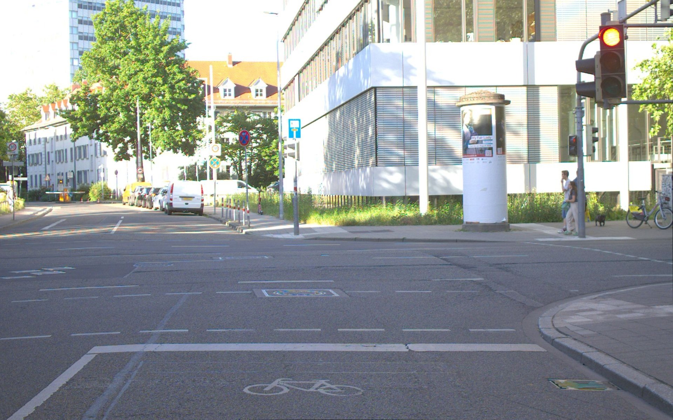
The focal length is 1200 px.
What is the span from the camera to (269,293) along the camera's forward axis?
1673 centimetres

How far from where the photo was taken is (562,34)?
47846 mm

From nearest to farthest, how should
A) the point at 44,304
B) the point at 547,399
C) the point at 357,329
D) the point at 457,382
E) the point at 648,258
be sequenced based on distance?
the point at 547,399, the point at 457,382, the point at 357,329, the point at 44,304, the point at 648,258

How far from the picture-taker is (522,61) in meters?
47.4

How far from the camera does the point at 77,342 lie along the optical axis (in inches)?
477

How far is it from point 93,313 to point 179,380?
5.40 metres

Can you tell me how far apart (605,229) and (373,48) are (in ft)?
56.5

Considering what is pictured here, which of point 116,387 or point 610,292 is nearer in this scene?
point 116,387

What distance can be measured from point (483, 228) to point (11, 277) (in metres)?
18.6

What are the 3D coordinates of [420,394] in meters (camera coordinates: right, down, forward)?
(0.65, 1.42, 9.08)

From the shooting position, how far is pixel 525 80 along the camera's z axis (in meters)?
47.5

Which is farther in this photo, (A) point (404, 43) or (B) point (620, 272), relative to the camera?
(A) point (404, 43)

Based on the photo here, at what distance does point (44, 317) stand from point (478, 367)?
20.7 feet

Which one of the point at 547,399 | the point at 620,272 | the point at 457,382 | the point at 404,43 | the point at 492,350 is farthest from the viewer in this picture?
the point at 404,43

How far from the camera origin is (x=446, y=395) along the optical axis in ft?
29.9

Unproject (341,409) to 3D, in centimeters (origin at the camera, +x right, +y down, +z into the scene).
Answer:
(5, 142, 838)

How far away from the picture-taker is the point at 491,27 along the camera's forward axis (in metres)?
47.5

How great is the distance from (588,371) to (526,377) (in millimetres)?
739

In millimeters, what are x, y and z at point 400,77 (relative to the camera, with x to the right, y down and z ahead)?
(2571, -5003, 46911)

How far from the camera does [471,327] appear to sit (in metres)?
13.2

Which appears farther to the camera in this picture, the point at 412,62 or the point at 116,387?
the point at 412,62

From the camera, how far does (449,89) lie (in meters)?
47.3

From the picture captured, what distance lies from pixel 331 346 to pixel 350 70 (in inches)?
1815
